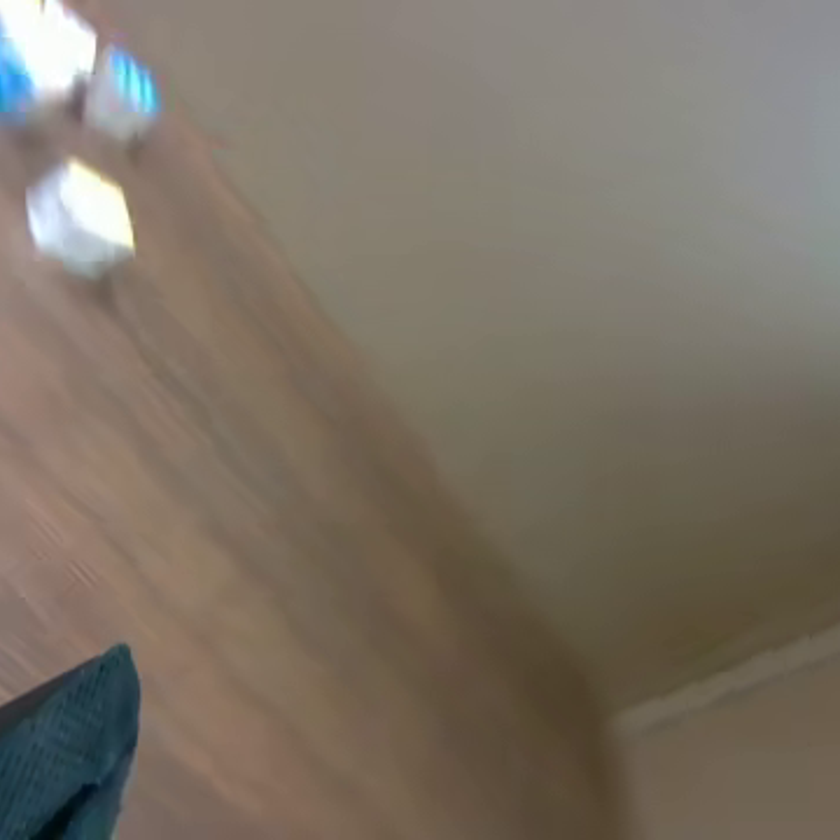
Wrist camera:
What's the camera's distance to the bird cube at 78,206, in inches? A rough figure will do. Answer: 13 in
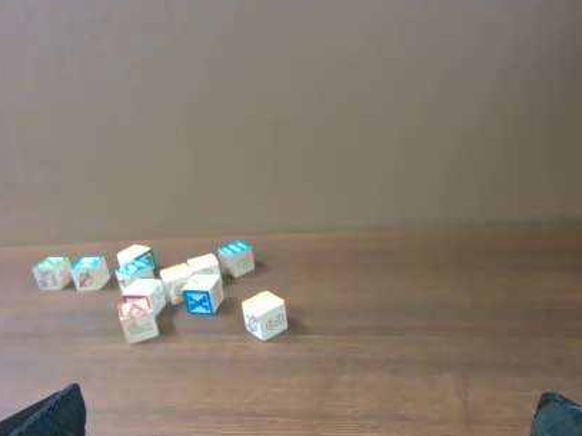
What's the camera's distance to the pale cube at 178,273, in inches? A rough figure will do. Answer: 20 in
